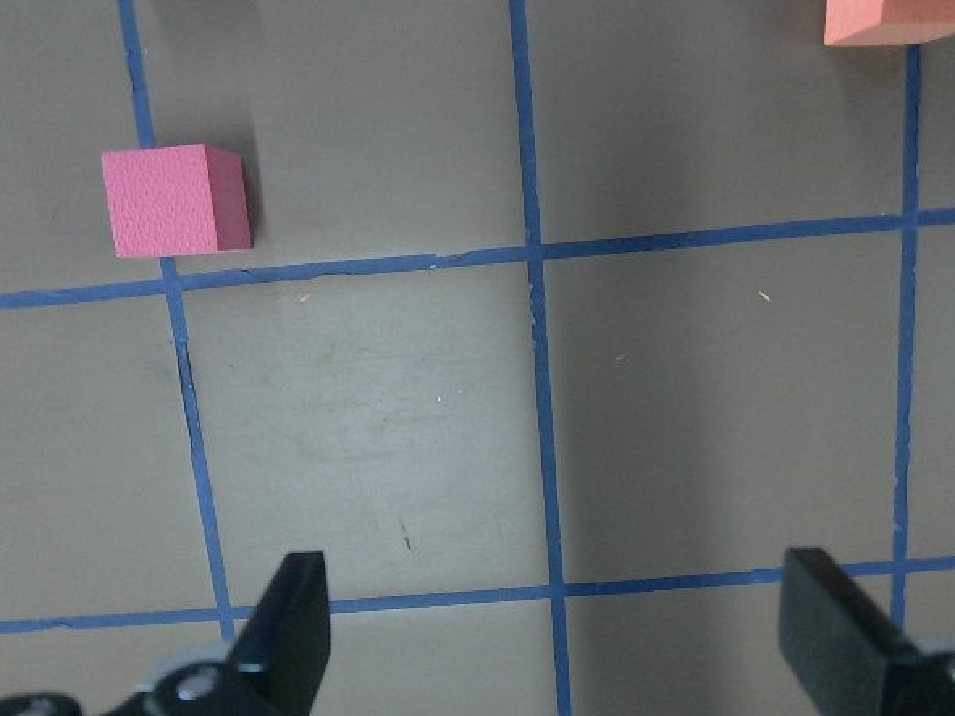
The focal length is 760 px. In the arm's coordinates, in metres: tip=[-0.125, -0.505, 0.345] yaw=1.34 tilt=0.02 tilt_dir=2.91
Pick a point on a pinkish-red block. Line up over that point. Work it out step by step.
Pinkish-red block: pixel (175, 201)
Going straight down, the gripper lands at: (529, 340)
Offset right in the image ≈ -0.201 m
Offset up in the image ≈ 0.092 m
Image right, in the arm's axes = (cos(yaw), sin(yaw)) = (cos(1.34), sin(1.34)) = (0.229, 0.973)
Image up, in the arm's axes = (-sin(yaw), cos(yaw)) = (-0.973, 0.229)
Move = offset right × image right + offset up × image up = -0.201 × (0.229, 0.973) + 0.092 × (-0.973, 0.229) = (-0.136, -0.175) m
Goal = tip + move = (-0.125, -0.505) + (-0.136, -0.175) = (-0.261, -0.680) m
Length of the move = √((-0.136)² + (-0.175)²) = 0.222 m
Already lined up (within 0.02 m)? 0.222 ≥ 0.02, so no
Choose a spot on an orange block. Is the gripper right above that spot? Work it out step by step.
Orange block: pixel (862, 16)
Going straight down, the gripper lands at: (529, 340)
Offset right in the image ≈ 0.185 m
Offset up in the image ≈ 0.184 m
Image right, in the arm's axes = (cos(yaw), sin(yaw)) = (cos(1.34), sin(1.34)) = (0.229, 0.973)
Image up, in the arm's axes = (-sin(yaw), cos(yaw)) = (-0.973, 0.229)
Move = offset right × image right + offset up × image up = 0.185 × (0.229, 0.973) + 0.184 × (-0.973, 0.229) = (-0.137, 0.222) m
Goal = tip + move = (-0.125, -0.505) + (-0.137, 0.222) = (-0.262, -0.283) m
Length of the move = √((-0.137)² + 0.222²) = 0.261 m
Lined up (within 0.02 m)? 0.261 ≥ 0.02, so no
